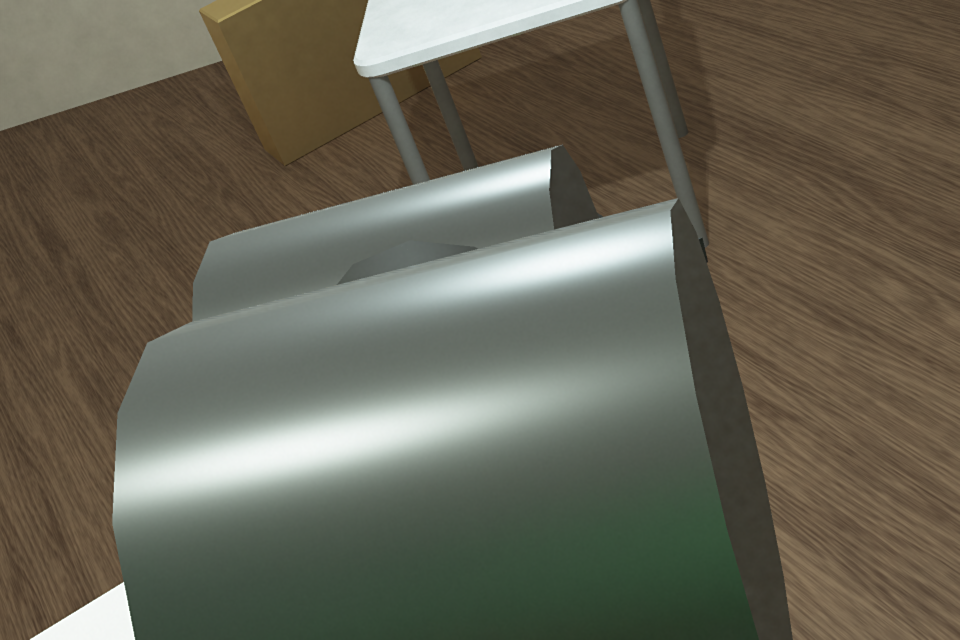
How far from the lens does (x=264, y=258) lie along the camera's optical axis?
1.215 ft

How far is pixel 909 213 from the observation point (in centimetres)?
216.1

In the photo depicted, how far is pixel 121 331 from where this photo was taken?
8.850 feet

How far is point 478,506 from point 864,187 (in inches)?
84.21

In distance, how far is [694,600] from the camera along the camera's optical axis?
214mm

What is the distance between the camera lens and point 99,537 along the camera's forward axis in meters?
2.183

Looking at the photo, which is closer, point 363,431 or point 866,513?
point 363,431

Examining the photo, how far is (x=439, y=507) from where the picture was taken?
0.720ft

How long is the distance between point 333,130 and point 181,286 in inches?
20.58

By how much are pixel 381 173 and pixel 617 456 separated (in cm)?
268.6

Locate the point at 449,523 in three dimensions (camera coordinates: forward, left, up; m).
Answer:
(0.219, 0.005, -0.031)

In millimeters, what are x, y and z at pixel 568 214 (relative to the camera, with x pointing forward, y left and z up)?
(368, -22, 27)

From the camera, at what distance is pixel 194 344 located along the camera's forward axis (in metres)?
0.253

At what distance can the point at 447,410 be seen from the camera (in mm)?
222

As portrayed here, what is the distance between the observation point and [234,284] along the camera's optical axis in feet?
1.207

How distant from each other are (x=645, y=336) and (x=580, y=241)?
1.06 inches

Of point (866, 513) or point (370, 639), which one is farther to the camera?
point (866, 513)

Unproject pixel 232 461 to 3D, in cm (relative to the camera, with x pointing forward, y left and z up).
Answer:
(23.1, 3.9, -2.3)

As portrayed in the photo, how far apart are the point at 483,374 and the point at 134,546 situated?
6.3 cm

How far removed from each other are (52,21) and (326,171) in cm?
113.9
